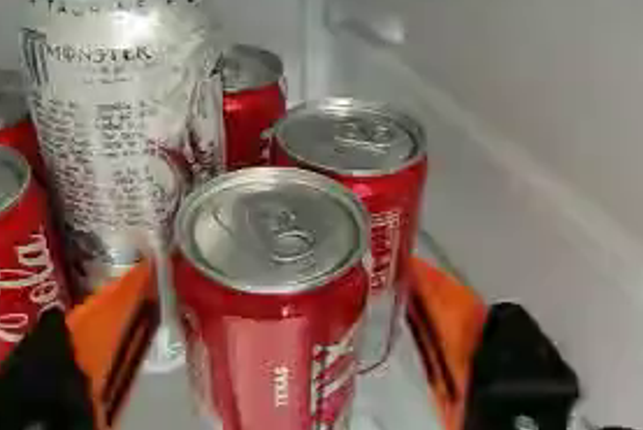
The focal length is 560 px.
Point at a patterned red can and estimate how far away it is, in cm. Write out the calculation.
Location: (268, 238)
Opposite edges: (186, 337), (353, 337)
Apparent size = 353 − 186 = 167 px
Actual size ≈ 4.7 cm
Distance from the camera = focal length × actual size ÷ apparent size = 560 × 4.7 ÷ 167 = 15.8 cm
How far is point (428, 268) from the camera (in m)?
0.182
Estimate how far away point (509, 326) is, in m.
0.132
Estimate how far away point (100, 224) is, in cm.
18.0
